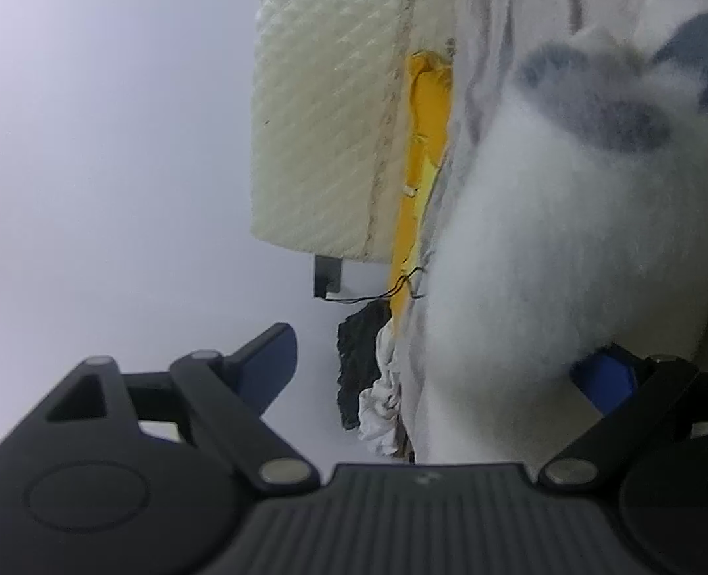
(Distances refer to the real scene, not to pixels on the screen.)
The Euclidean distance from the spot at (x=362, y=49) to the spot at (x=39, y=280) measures 1.54 m.
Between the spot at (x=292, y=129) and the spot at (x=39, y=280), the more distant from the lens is the spot at (x=39, y=280).
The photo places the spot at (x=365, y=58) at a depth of 1.05 m.
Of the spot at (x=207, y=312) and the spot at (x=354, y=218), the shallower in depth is the spot at (x=354, y=218).
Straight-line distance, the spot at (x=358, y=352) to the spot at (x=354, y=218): 0.44 m.
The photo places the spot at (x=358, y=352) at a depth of 1.52 m.
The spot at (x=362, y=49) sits 1.04 m from the camera.
